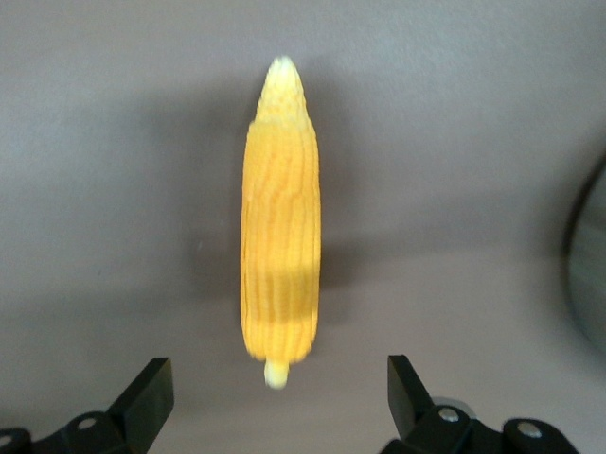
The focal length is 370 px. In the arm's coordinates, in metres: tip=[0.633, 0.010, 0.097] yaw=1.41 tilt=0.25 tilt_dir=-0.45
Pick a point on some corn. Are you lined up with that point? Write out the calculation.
Corn: at (280, 180)
Spot straight below the gripper: (292, 297)
Offset right in the image ~ -0.004 m
Offset up in the image ~ 0.069 m
Image right, in the arm's axes = (cos(yaw), sin(yaw)) = (cos(1.41), sin(1.41)) = (0.160, 0.987)
Image up, in the arm's axes = (-sin(yaw), cos(yaw)) = (-0.987, 0.160)
Move = offset right * image right + offset up * image up = -0.004 * (0.160, 0.987) + 0.069 * (-0.987, 0.160) = (-0.069, 0.007) m
New position = tip + move = (0.633, 0.010) + (-0.069, 0.007) = (0.564, 0.017) m
Distance to move = sqrt((-0.069)**2 + 0.007**2) = 0.069 m
Lined up (within 0.02 m)? 0.069 >= 0.02, so no
